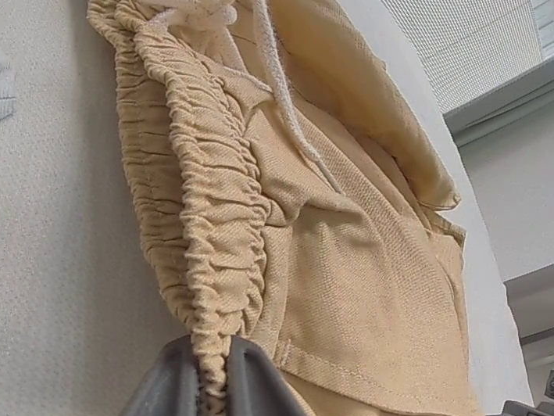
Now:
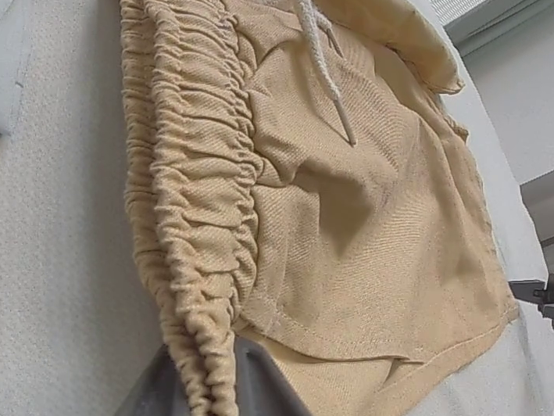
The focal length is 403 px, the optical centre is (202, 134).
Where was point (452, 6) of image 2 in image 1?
[454, 93]
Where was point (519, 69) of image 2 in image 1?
[515, 162]
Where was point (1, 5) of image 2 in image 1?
out of view
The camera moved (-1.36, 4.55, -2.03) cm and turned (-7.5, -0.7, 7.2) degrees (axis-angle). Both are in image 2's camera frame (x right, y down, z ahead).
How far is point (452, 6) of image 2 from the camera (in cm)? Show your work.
In image 1: (454, 93)
Lens distortion: too large to triangulate
Depth by eye ~ 172.3 cm
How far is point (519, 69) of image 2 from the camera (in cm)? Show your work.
In image 1: (515, 162)
Lens distortion: too large to triangulate
Depth by eye ~ 161.6 cm
